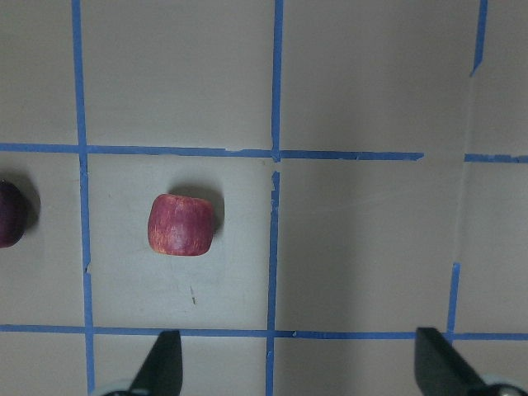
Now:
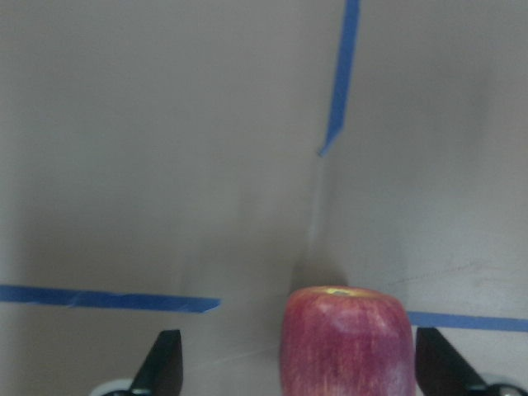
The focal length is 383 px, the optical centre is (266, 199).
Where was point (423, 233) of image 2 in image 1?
[512, 108]
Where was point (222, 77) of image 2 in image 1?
[381, 34]
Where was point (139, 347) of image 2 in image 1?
[349, 192]
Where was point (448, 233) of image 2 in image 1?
out of view
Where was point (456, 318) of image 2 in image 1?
out of view
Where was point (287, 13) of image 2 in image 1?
out of view
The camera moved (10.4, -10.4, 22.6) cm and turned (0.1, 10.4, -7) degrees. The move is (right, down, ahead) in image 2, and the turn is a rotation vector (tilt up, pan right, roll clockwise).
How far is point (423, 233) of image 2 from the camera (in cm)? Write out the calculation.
Same point in image 1: (512, 108)
Lens distortion: small
Corrected for the turn = (512, 108) rotated by (-0.1, -10.4, 7) degrees = (431, 141)
Disparity in y = 141 - 233 = -92 px
Pixels from centre = 141 - 199 = -58 px
Depth = (focal length * move down - pixels from centre * move ahead) / disparity = (383 * (-10.4) - (-58) * 22.6) / (-92) = (-3983.2 - (-1310.8)) / (-92) = -2672.4 / (-92) = 29.0 cm
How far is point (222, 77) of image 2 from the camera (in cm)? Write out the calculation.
Same point in image 1: (381, 34)
Lens distortion: small
Corrected for the turn = (381, 34) rotated by (-0.1, -10.4, 7) degrees = (327, 52)
Disparity in x = 327 - 222 = 105 px
Pixels from centre = 327 - 266 = 61 px
Depth = (focal length * move right - pixels from centre * move ahead) / disparity = (383 * 10.4 - 61 * 22.6) / 105 = (3983.2 - 1378.6) / 105 = 2604.6 / 105 = 24.8 cm
